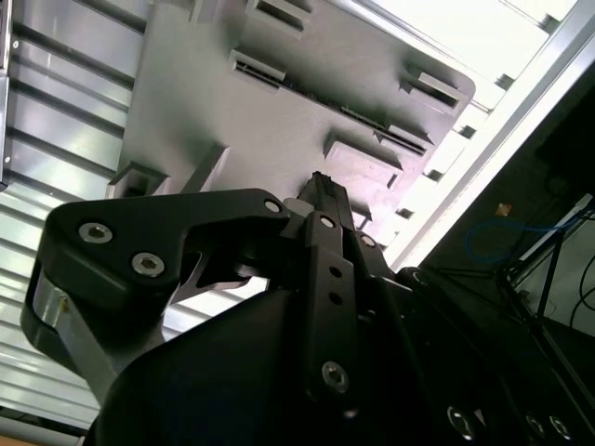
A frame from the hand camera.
Measured from the camera, the ram @ (358, 115) is 253 mm away.
The direct distance between the spot at (26, 66) and the ram @ (358, 115) works out to 237 mm.
The distance from the camera to the spot at (243, 344) comes out to 72 mm.
The distance separating the spot at (190, 46) and the spot at (34, 407) is roughly 512 mm.
The spot at (34, 407) lies at roughly 480 mm from the camera.
